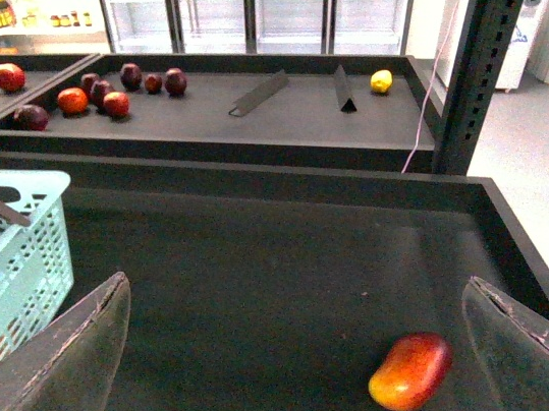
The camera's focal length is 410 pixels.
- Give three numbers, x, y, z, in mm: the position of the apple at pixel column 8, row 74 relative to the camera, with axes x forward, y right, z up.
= [1422, -900, 442]
